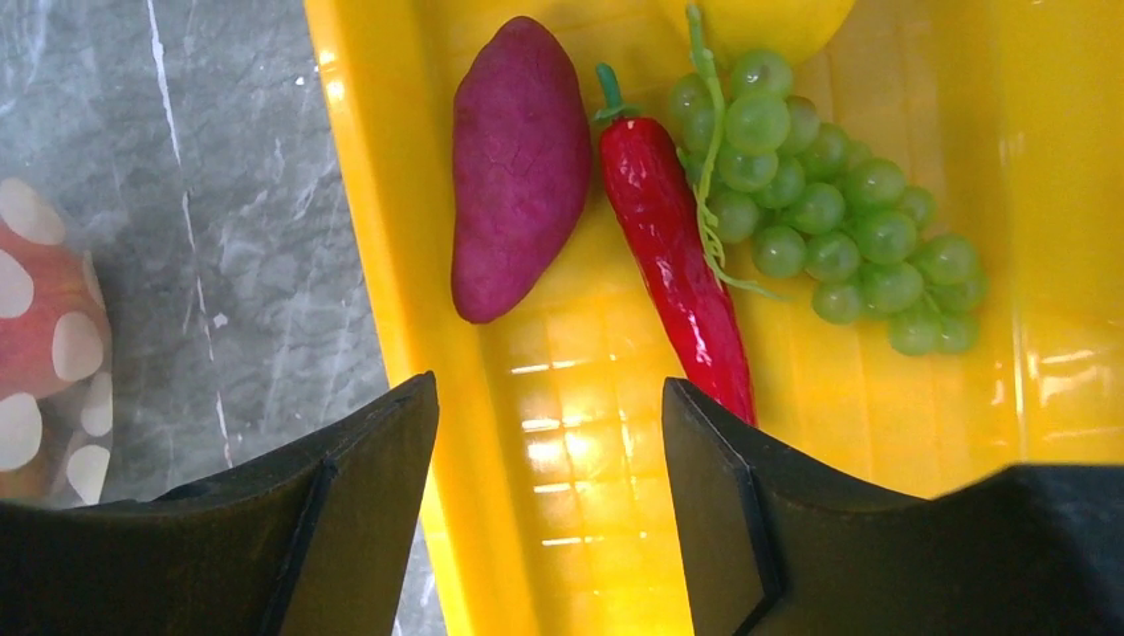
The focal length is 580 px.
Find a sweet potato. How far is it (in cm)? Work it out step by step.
Position in the image: (516, 166)
Endpoints: (452, 169), (591, 169)
Size in the image = 591 - 452 = 139 px
Physical size ~ 5.1 cm
Depth = focal length * physical size / size in the image = 580 * 5.1 / 139 = 21.3 cm
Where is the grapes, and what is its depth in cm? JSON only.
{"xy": [823, 199], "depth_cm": 19.4}
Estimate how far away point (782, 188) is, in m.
0.190
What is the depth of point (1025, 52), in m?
0.195
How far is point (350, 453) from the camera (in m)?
0.092
